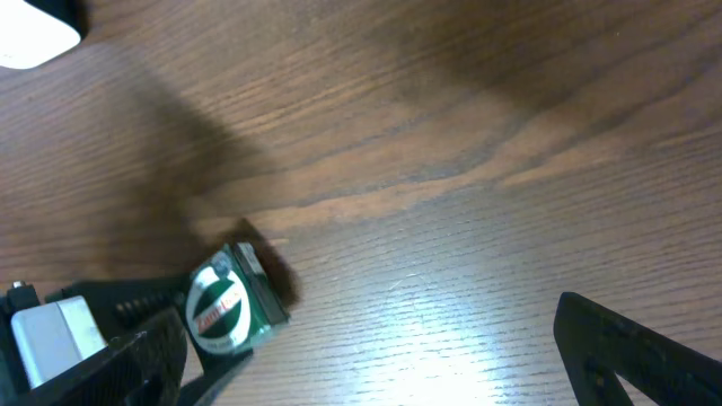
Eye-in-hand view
The way the white barcode scanner must go, vertically in the frame, to land at the small green box located at 234,310 is down.
In order to be centred horizontally, the white barcode scanner would have to be shifted to the right.
Horizontally, the small green box located at 234,310 falls on this side of the gripper in the photo: left
